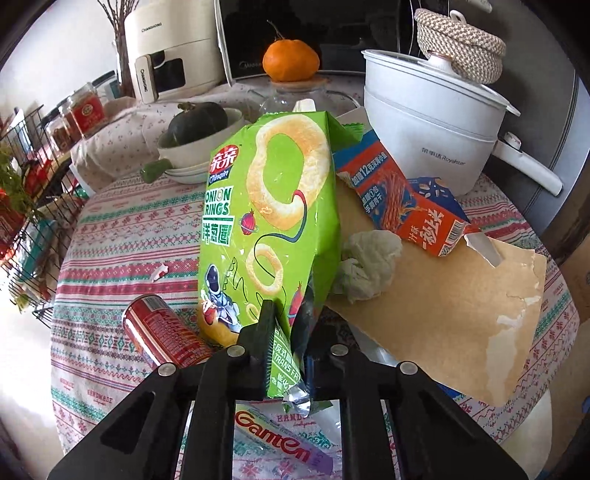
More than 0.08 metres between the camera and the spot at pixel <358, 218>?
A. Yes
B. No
A. Yes
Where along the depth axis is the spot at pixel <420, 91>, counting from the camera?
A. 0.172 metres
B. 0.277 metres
A. 0.172 metres
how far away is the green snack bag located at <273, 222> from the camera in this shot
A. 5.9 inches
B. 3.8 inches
B. 3.8 inches
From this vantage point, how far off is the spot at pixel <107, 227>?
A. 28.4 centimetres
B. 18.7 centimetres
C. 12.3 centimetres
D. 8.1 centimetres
A. 28.4 centimetres
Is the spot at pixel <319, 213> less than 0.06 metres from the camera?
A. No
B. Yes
A. No
